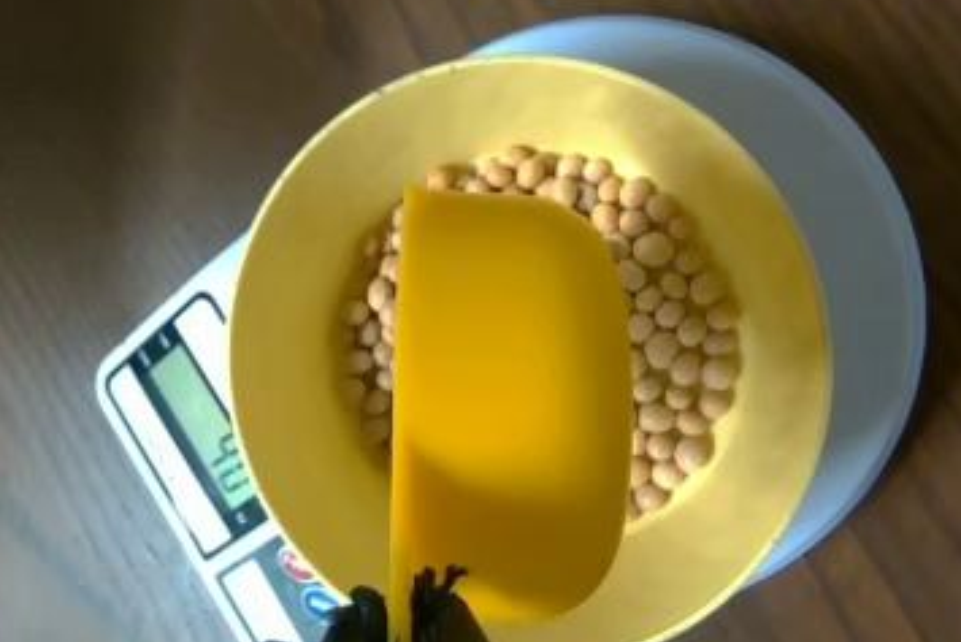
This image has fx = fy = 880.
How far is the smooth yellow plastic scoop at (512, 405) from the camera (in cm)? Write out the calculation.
Actual span ≈ 3.1 cm
Opposite edges: (395, 403), (628, 408)
Apparent span = sqrt((628 - 395)^2 + (408 - 403)^2) = 233 px
Distance = focal length * actual span / apparent span = 880 * 3.1 / 233 = 11.7 cm
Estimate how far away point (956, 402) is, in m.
0.213
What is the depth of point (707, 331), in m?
0.192
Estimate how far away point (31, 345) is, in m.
0.315
